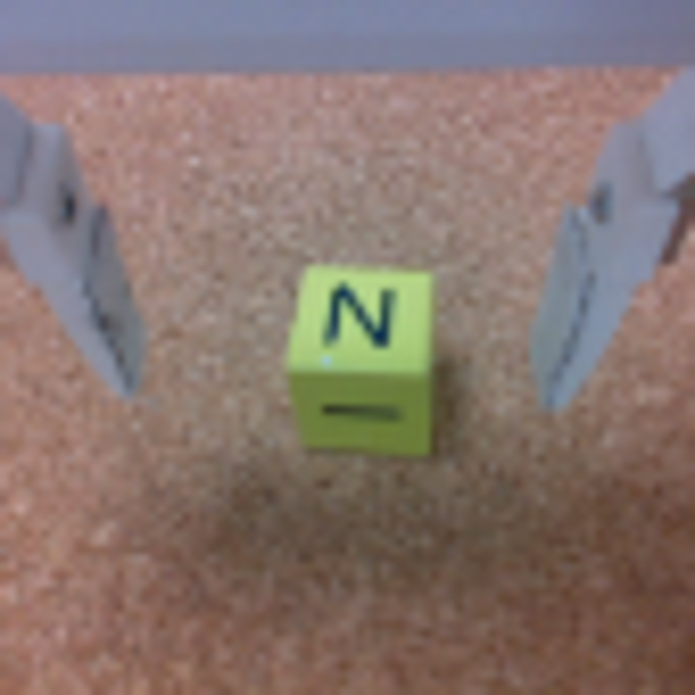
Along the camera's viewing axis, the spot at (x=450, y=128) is 32.2 centimetres out.
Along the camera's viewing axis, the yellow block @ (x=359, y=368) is 20.8 centimetres out.
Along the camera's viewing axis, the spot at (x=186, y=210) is 30.4 centimetres out.
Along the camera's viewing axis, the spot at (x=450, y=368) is 25.1 centimetres out.
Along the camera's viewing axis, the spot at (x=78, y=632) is 20.8 centimetres out.
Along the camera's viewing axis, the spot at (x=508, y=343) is 25.6 centimetres out.
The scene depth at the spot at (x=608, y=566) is 21.0 centimetres.
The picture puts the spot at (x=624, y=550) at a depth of 21.3 centimetres.
